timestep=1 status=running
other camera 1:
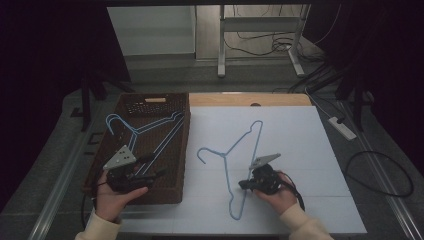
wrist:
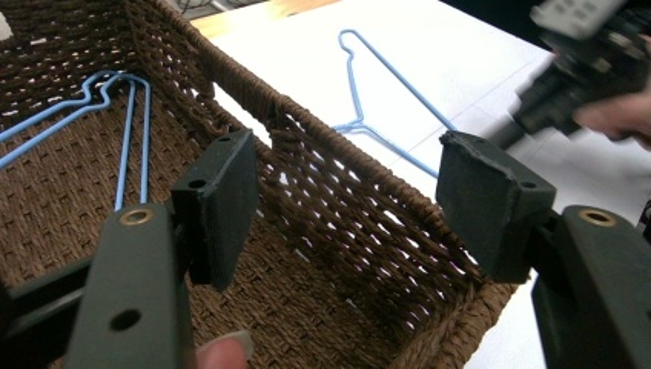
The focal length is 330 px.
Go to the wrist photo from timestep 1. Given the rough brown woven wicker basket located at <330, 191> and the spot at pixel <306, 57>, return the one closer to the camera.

The rough brown woven wicker basket located at <330, 191> is the nearer one.

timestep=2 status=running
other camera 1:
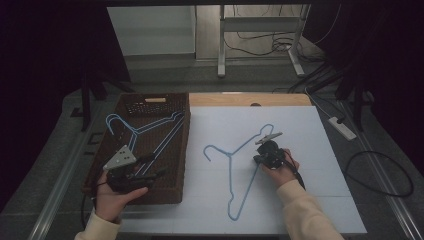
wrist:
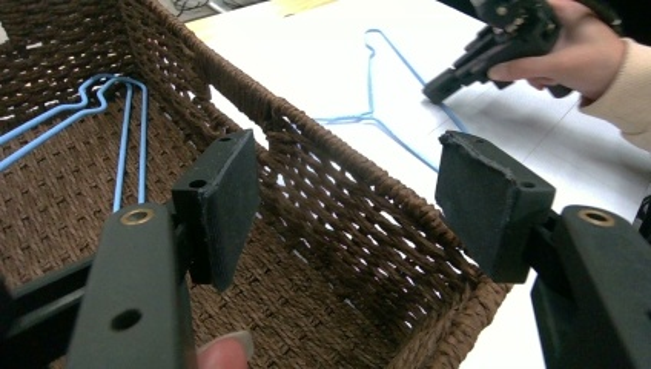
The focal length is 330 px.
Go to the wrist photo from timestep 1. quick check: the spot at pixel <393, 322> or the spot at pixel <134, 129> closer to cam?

The closer one is the spot at pixel <393, 322>.

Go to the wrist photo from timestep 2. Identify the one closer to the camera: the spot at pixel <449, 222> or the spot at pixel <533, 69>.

The spot at pixel <449, 222>, by the look of it.

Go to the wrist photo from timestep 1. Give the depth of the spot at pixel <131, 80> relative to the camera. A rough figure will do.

It's 342 millimeters away.

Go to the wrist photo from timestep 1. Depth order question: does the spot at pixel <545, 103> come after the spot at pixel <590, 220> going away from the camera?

Yes

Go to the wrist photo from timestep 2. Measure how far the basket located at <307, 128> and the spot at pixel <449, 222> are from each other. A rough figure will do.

~98 millimeters

